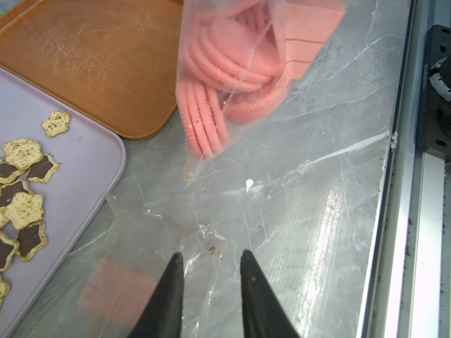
To find the brown tray at (87, 39) in a copy of this photo flipped top-to-bottom, should you look on the left or right?
A: left
B: right
A

For someone facing the lens head-on, which arm, right or left, could reach the brown tray at (87, 39) without crossing their body?
A: left
B: right
B

